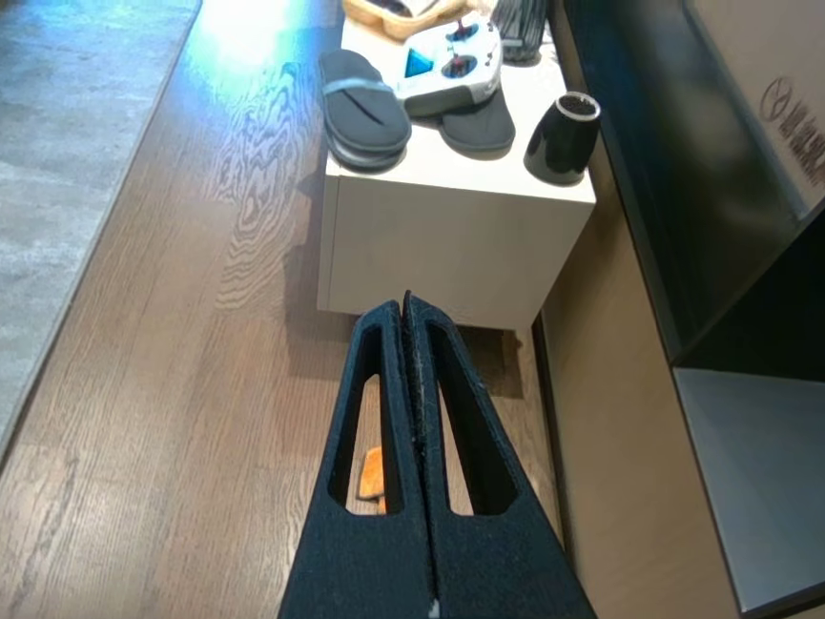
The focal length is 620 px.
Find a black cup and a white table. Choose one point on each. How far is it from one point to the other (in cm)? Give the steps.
Black cup: at (562, 139), depth ≈ 84.4 cm
White table: at (457, 242), depth ≈ 93.8 cm
Difference in the image plane ≈ 18.1 cm
Depth difference = 93.8 − 84.4 = 9.4 cm
Total distance = √(difference in the image plane² + depth difference²) = √(18.1² + 9.4²) = 20.4 cm
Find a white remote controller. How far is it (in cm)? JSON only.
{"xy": [447, 67], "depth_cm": 91.6}
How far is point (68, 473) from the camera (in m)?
0.97
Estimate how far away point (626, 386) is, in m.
0.83
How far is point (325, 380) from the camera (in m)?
1.13
